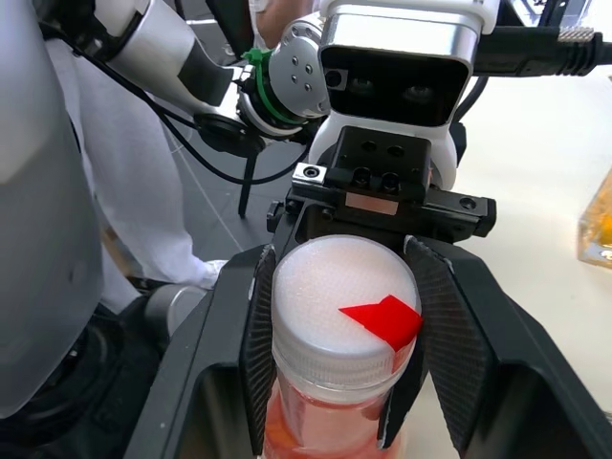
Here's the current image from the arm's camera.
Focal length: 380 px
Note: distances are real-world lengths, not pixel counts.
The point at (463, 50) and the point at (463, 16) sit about 1.0 cm from each other.
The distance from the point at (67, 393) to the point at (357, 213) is 33.9 cm.
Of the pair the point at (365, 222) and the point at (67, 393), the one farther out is the point at (67, 393).
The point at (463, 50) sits 9.1 cm from the camera.
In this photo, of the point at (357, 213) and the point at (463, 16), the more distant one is the point at (357, 213).
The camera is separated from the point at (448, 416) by 7.3 cm.
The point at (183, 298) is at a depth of 43.8 cm.
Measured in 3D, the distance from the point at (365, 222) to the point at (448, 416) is 7.2 cm.
